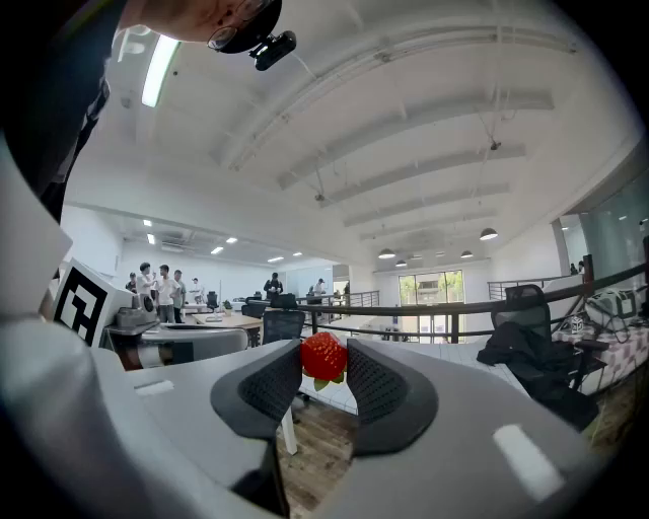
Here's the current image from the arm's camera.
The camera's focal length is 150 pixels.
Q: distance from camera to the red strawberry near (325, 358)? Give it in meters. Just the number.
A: 0.09
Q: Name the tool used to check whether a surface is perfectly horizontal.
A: A spirit level
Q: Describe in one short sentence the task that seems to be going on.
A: The gripper seems to be picking up or moving a red strawberry.
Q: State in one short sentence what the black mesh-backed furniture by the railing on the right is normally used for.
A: It is an office chair, normally used for sitting on.
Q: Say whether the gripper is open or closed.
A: Partly closed, around an object
